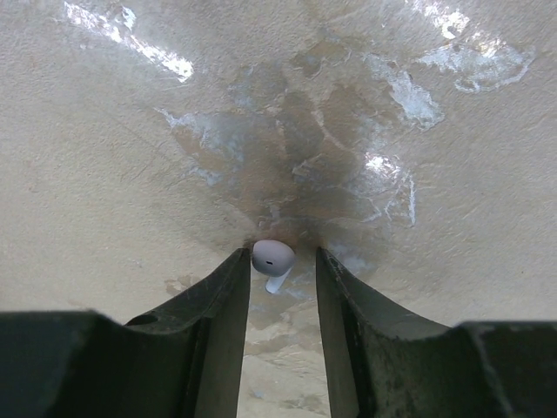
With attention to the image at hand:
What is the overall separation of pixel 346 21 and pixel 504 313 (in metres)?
0.15

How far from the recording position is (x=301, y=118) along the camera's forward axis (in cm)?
11.5

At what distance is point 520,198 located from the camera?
0.13 metres

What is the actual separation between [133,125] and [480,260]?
150 mm

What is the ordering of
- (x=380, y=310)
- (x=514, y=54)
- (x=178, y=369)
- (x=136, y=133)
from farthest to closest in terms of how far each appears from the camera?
(x=136, y=133) → (x=514, y=54) → (x=380, y=310) → (x=178, y=369)

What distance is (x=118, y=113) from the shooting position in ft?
0.39

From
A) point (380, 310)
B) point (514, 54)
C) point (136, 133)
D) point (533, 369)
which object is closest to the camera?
point (533, 369)

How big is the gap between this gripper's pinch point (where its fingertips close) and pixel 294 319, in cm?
4.7

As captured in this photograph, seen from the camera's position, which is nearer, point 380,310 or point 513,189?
point 380,310

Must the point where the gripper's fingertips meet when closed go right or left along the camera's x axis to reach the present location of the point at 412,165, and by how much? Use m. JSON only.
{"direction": "right", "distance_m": 0.047}

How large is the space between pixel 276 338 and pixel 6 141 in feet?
0.50

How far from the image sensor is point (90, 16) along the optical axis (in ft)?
0.33

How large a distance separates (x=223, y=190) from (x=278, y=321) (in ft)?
0.27

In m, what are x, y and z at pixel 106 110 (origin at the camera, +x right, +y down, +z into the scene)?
(-0.062, -0.036, 0.117)

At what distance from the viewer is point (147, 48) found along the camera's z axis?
10.5 cm

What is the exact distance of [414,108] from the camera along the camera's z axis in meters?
0.11

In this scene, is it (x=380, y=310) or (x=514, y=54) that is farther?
(x=514, y=54)

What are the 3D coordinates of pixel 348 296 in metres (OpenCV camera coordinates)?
(0.017, 0.022, 0.090)

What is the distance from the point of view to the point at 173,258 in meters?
0.16

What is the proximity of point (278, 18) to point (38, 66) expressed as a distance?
80 mm

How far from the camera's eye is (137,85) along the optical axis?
0.11 meters

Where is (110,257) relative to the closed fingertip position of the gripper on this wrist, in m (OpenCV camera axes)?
(-0.080, 0.002, 0.010)

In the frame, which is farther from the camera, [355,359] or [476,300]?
[476,300]

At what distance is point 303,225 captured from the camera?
5.59 inches

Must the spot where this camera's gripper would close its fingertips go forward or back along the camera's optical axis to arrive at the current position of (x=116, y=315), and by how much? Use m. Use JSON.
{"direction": "forward", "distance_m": 0.036}

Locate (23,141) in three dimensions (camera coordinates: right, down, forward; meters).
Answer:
(-0.098, -0.027, 0.126)

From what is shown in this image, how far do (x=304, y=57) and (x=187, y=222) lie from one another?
0.263 ft
